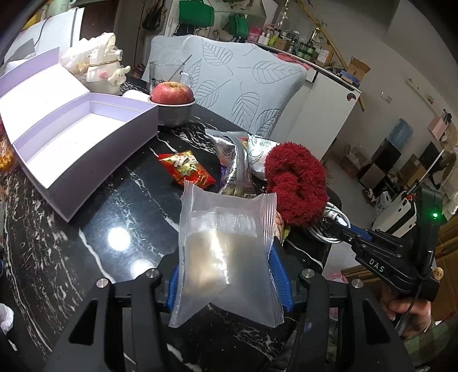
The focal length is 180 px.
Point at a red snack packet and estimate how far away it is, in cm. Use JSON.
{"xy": [183, 166], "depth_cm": 20.7}
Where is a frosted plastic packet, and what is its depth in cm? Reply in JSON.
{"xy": [226, 233], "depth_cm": 9.0}
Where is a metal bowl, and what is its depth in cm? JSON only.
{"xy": [171, 115], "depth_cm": 28.2}
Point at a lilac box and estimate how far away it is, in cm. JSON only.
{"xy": [94, 138], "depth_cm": 24.1}
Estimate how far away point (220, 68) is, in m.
0.474
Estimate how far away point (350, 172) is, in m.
2.001
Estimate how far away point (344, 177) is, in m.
1.925
